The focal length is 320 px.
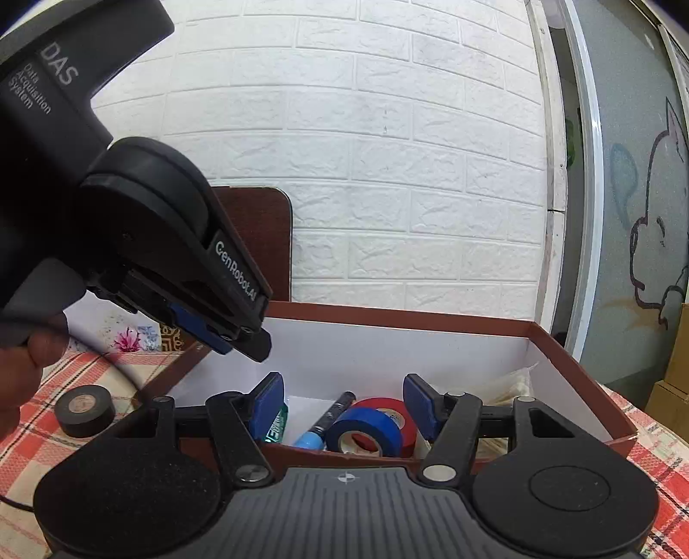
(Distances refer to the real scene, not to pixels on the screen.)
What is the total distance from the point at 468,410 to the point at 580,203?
664 mm

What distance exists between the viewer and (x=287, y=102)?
38.8 cm

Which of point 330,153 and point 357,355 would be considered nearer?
point 357,355

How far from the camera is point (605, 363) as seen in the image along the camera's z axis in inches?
24.72

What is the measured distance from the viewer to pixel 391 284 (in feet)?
1.592

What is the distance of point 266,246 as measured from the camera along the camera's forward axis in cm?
41.4

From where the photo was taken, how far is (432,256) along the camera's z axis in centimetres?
48.7

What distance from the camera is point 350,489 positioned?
0.052 metres

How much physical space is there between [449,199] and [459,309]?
18.4 centimetres

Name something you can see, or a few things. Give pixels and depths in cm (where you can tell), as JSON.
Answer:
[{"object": "blue tape roll", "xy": [365, 431]}, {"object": "black tape roll", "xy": [85, 411], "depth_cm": 22.3}, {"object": "brown box", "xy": [431, 320], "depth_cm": 27.7}, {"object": "red tape roll", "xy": [390, 409]}]

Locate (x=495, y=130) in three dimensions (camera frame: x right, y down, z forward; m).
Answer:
(0.255, -0.298, 0.455)

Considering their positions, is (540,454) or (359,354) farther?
(359,354)

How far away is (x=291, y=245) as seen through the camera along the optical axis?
422 millimetres

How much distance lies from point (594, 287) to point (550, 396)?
0.499 metres

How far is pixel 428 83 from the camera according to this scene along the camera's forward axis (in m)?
0.416

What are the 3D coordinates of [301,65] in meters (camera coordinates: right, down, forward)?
(-0.071, -0.352, 0.375)

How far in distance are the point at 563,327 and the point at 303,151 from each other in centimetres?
61.2

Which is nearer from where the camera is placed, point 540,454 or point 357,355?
point 540,454
